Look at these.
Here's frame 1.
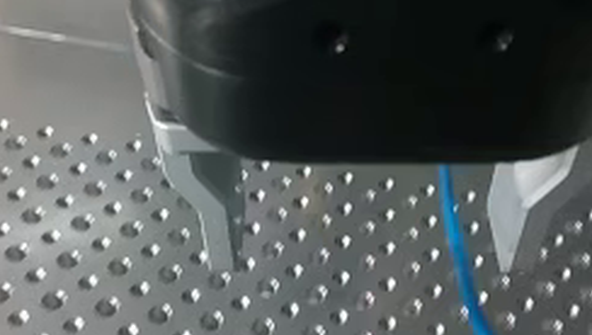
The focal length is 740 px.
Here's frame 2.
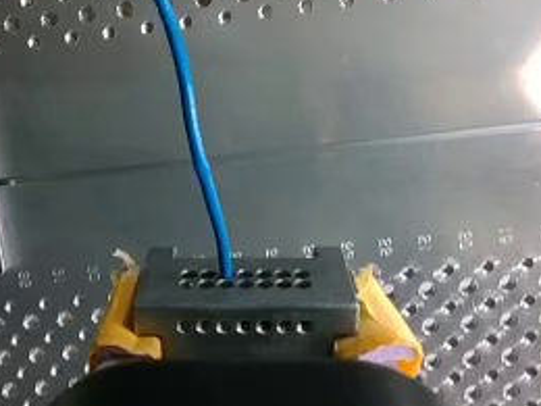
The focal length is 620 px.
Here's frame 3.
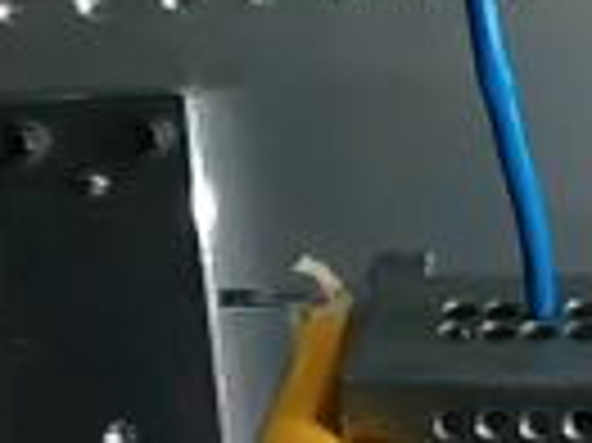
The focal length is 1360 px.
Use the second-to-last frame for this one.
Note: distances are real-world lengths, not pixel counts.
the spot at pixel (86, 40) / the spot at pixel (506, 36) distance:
8 inches
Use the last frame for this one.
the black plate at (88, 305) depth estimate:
13 inches
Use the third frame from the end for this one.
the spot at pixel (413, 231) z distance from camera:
13 inches
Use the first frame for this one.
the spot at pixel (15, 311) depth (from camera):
11 inches
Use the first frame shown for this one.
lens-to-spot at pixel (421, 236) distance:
13 inches
